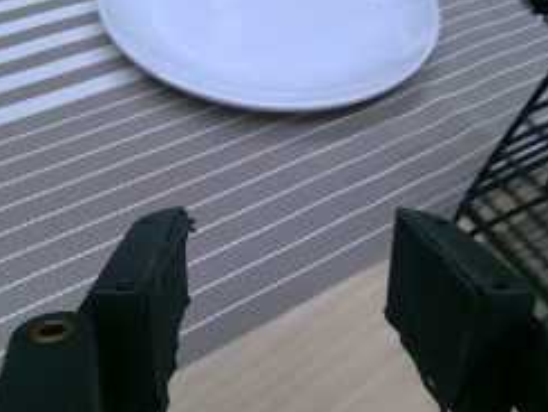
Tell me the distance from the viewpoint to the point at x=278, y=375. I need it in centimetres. roughly 18 centimetres
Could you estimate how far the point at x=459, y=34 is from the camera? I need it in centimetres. roughly 31 centimetres
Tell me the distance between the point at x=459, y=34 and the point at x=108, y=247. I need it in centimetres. roughly 25 centimetres
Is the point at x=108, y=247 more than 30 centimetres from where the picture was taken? no
